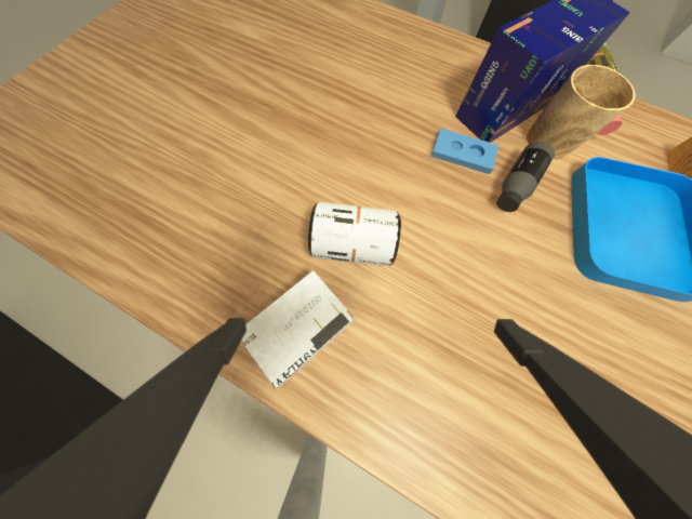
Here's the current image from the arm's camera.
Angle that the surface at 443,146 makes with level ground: 0 deg
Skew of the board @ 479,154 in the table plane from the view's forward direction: 74 deg
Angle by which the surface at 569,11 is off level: 0 deg
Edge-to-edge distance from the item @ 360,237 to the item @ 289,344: 22 mm
